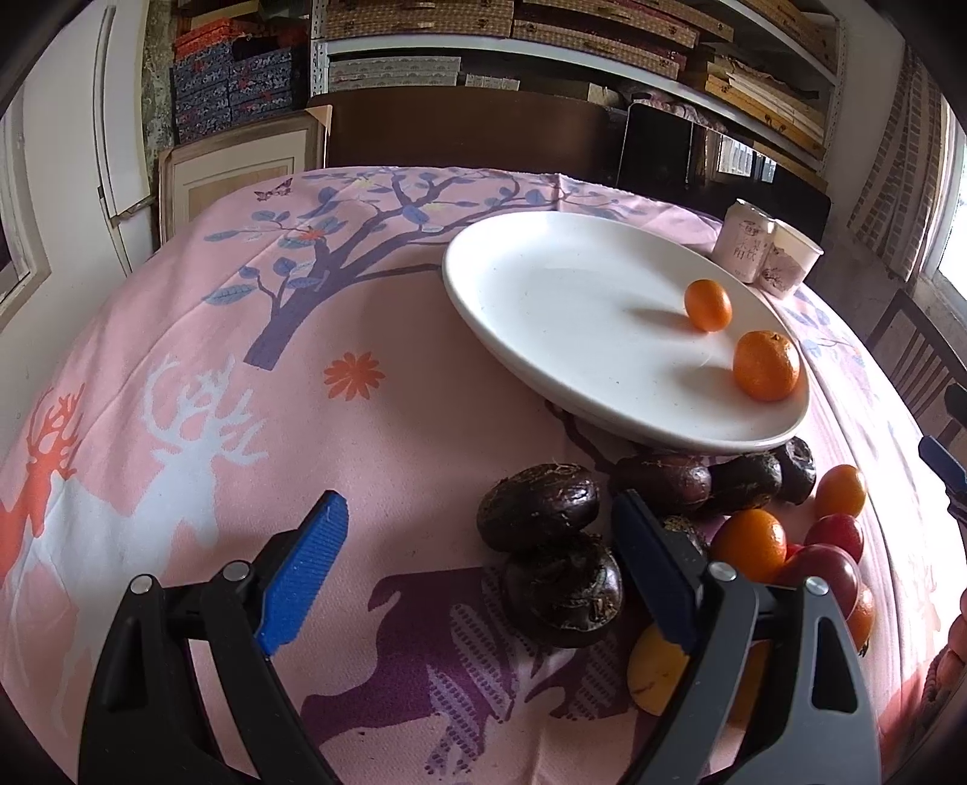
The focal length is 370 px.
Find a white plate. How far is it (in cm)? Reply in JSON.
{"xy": [575, 301], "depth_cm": 24.0}
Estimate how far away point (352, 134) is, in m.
0.839
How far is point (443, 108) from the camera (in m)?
0.819
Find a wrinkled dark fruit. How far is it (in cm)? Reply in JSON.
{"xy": [535, 508], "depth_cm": 10.9}
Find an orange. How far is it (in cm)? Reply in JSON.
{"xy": [767, 358], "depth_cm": 16.6}
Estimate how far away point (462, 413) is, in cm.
17.1
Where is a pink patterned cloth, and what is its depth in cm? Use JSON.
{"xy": [290, 352], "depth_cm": 18.9}
